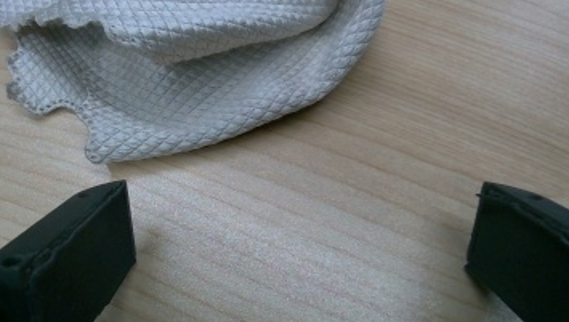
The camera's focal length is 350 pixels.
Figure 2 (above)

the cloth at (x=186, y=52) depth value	0.10 m
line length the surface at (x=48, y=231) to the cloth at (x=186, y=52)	0.06 m
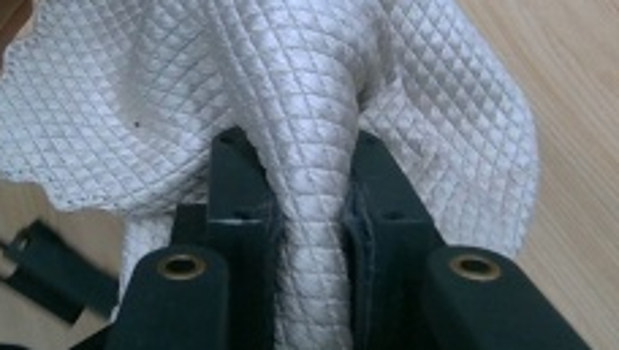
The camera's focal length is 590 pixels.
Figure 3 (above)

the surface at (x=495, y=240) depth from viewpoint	0.13 m
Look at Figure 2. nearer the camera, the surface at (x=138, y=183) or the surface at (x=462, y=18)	the surface at (x=138, y=183)
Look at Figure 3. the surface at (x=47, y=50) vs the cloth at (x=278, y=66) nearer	the cloth at (x=278, y=66)
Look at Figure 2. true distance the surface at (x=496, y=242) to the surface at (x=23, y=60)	0.15 m
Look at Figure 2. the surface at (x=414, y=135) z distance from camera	0.12 m
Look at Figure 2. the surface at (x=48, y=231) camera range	0.06 m
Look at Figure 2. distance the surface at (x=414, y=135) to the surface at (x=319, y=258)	0.05 m
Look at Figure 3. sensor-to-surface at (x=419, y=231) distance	0.08 m
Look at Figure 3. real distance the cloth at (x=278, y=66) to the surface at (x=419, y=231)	0.03 m
